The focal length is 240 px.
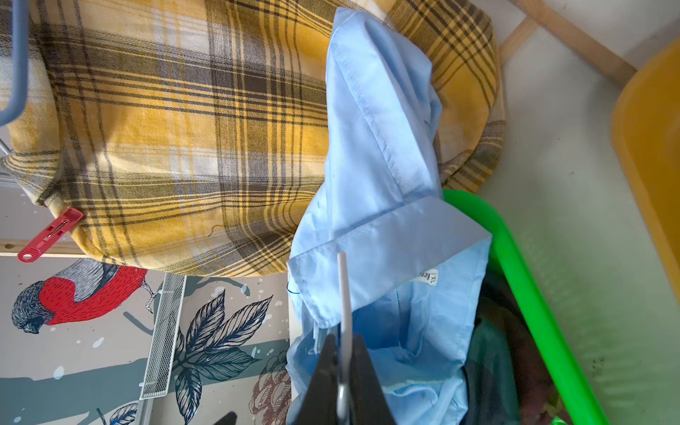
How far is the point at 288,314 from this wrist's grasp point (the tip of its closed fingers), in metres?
0.863

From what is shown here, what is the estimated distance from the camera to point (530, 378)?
185mm

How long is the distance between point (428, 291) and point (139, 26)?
0.351 m

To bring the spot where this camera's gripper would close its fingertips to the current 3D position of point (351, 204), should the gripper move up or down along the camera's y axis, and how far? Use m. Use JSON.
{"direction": "up", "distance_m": 0.054}

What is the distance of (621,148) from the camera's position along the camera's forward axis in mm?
157

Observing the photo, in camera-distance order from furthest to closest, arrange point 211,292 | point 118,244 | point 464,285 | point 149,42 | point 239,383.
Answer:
1. point 211,292
2. point 239,383
3. point 118,244
4. point 149,42
5. point 464,285

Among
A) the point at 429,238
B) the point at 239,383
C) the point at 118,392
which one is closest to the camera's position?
the point at 429,238

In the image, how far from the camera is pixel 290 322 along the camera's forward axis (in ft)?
2.577

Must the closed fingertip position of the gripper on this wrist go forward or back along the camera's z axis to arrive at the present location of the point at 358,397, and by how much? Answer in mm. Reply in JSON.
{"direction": "back", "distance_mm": 28}

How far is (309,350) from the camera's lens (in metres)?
0.189

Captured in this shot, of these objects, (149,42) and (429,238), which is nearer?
(429,238)

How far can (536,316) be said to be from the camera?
0.520 ft

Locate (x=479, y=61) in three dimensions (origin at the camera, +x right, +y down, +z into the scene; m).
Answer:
(0.145, -0.145, 0.251)

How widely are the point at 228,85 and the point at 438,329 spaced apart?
31.5cm

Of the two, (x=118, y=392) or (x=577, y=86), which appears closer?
(x=577, y=86)

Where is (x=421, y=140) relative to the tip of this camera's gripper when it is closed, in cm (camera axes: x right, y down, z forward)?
(5.6, -9.7, 7.4)

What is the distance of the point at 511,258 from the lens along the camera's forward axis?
17.6 centimetres

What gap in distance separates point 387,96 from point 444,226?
0.092 m

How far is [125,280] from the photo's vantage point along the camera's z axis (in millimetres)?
693

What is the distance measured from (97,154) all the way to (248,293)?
2.273 feet

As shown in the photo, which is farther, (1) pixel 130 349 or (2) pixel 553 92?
(1) pixel 130 349

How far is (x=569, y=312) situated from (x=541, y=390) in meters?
0.077

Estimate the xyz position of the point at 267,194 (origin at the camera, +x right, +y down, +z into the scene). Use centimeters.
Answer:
(-10.1, -1.9, 32.6)

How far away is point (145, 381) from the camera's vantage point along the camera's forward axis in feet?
1.965

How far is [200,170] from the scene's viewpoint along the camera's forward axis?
26.9 cm

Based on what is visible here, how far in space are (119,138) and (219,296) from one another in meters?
0.675

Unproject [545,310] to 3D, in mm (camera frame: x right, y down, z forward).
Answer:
(134, 61, 157)
